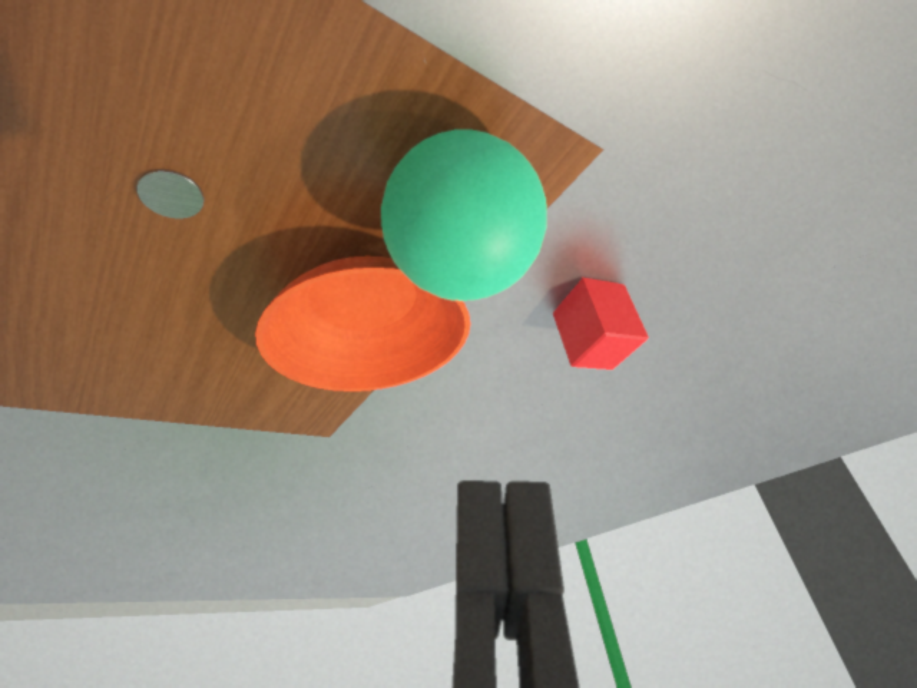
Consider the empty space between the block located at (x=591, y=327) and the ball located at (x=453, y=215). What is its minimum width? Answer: 8.8 cm
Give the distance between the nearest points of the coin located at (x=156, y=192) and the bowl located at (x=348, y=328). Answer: 4.7 cm
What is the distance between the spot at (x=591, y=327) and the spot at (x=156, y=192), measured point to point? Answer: 22.6 cm
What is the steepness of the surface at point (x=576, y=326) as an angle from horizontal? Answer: 90°
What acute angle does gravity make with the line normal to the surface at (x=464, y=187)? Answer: 63°
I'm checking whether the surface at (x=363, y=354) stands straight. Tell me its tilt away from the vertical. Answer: 42°
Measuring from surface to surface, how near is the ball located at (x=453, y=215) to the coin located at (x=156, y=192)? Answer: 7.7 cm
